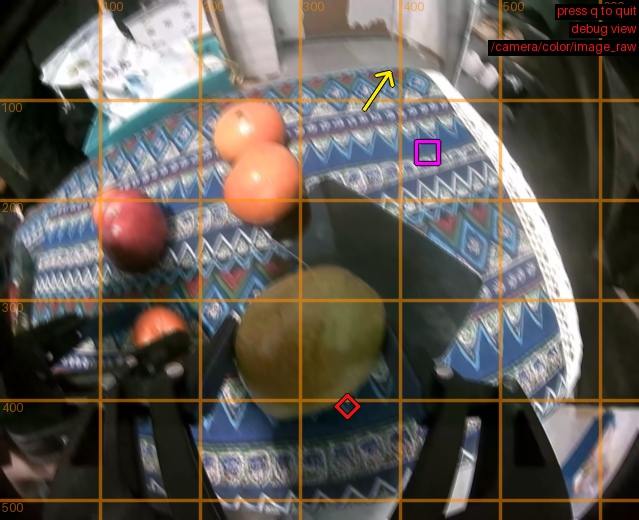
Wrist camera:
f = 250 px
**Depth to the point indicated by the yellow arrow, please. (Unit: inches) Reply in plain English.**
I'd say 9.3 inches.

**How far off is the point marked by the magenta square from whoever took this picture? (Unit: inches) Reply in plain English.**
Approximately 8.1 inches.

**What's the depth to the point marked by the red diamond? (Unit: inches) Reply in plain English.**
About 5.4 inches.

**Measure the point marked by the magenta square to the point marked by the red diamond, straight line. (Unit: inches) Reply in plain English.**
Approximately 9.0 inches.

